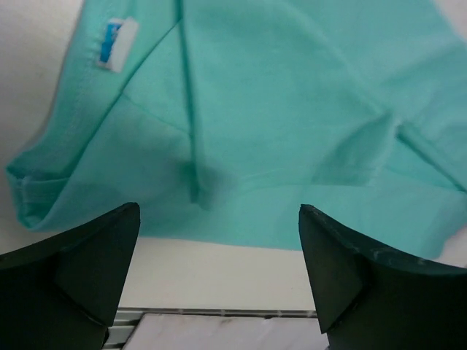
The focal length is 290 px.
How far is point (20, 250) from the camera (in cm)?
8.6
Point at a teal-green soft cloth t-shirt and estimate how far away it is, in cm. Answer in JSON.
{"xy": [292, 110], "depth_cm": 21.3}
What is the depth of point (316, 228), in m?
0.119
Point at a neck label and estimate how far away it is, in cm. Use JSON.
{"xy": [117, 42], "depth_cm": 14.4}
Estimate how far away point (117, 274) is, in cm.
12.2
